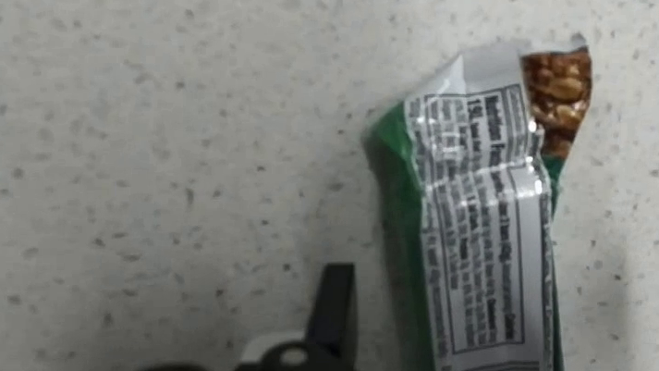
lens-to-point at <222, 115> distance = 169 millimeters.
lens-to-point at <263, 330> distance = 193 millimeters.
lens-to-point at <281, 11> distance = 160 millimeters.
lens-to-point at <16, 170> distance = 172 millimeters.
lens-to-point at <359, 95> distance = 168 millimeters.
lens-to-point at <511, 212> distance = 156 millimeters.
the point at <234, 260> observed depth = 184 millimeters.
